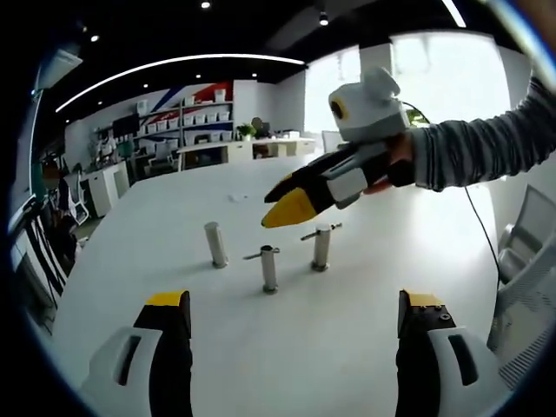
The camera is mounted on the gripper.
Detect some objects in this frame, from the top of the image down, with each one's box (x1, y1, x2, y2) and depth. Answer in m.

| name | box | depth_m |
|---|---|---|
| white storage bin | [215, 89, 226, 103] | 4.128 |
| white storage bin | [183, 116, 195, 126] | 3.945 |
| white storage bin | [156, 120, 168, 132] | 3.676 |
| green potted plant | [236, 123, 256, 141] | 3.053 |
| white office chair | [321, 131, 344, 153] | 1.640 |
| white storage bin | [222, 131, 232, 142] | 4.601 |
| white storage bin | [210, 132, 221, 142] | 4.467 |
| white desk | [177, 137, 315, 171] | 2.669 |
| silver metal cylinder | [204, 222, 228, 268] | 0.244 |
| silver metal cylinder | [311, 224, 332, 272] | 0.243 |
| silver metal cylinder | [261, 245, 279, 294] | 0.186 |

